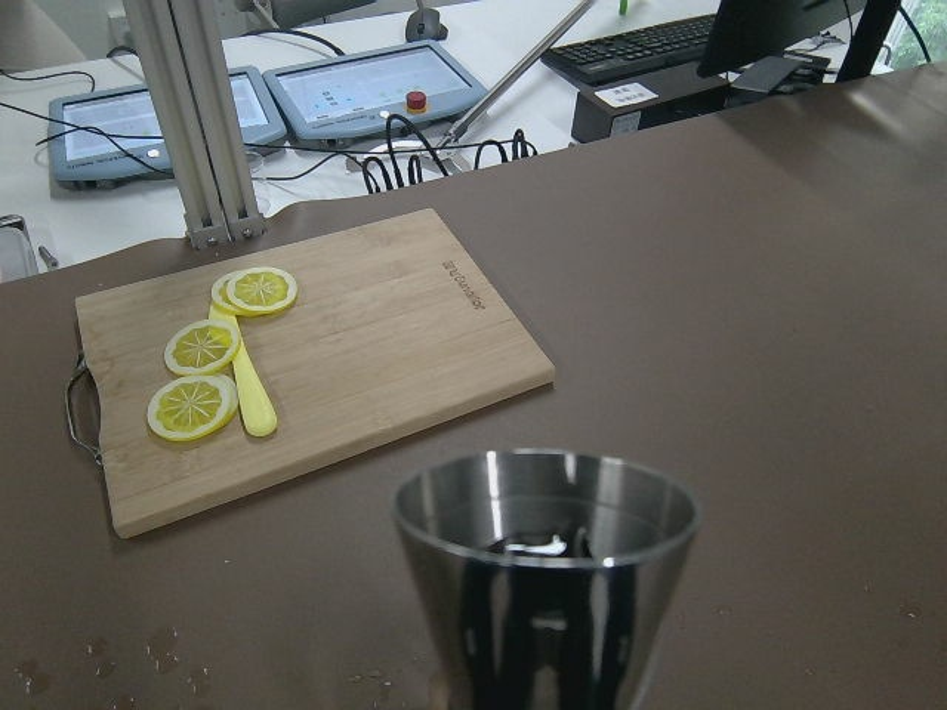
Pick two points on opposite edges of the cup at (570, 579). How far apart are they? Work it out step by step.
True size ~ 9.8 cm
Edge pixels: (415, 579), (675, 579)
Size in pixels = 675 - 415 = 260 px
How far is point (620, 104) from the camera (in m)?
0.963
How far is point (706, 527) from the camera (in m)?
0.471
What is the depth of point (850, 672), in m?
0.409
